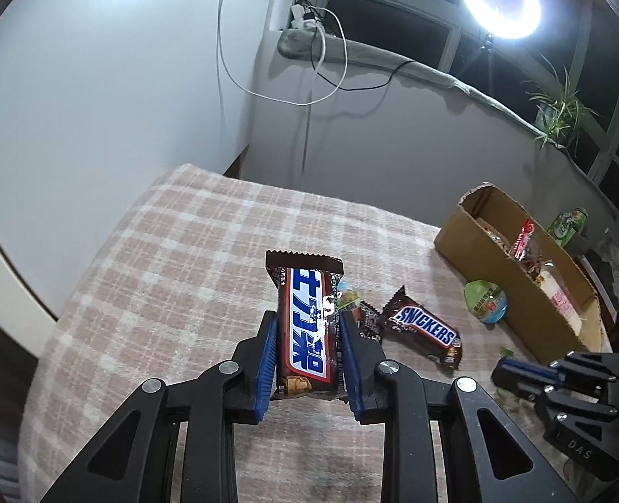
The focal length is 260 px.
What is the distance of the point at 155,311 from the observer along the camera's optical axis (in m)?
0.16

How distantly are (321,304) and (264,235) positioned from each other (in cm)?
13.5

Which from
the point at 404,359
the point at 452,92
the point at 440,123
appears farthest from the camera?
the point at 440,123

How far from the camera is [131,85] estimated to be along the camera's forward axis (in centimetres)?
16.5

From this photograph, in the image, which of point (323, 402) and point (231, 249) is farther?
point (231, 249)

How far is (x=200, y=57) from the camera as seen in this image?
0.857ft

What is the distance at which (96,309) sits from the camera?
0.15 metres

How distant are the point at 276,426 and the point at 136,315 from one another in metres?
0.12

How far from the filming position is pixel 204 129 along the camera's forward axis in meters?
0.36

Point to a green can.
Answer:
[568,223]

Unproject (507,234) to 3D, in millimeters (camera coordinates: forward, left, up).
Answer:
(314, -305, 27)

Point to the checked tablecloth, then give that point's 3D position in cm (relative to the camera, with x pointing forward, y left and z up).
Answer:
[165, 266], at (18.9, 11.8, -1.2)

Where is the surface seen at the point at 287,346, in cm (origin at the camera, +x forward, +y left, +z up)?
(9.8, 0.9, -3.8)

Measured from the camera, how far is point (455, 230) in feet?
0.79

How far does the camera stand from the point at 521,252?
0.603 feet

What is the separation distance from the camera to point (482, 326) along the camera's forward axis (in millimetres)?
209

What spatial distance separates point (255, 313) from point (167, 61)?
287 mm

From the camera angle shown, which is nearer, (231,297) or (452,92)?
(231,297)

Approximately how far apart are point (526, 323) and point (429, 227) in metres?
0.17
